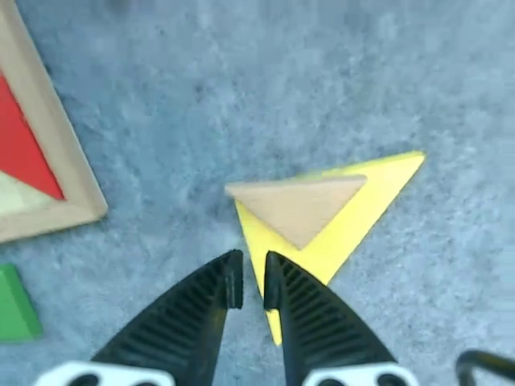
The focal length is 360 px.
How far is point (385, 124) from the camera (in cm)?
12.9
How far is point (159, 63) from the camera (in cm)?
12.4
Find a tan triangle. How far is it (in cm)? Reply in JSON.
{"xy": [298, 206], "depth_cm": 12.9}
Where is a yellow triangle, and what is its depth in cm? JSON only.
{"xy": [354, 217], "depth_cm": 13.6}
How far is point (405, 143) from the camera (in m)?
0.131
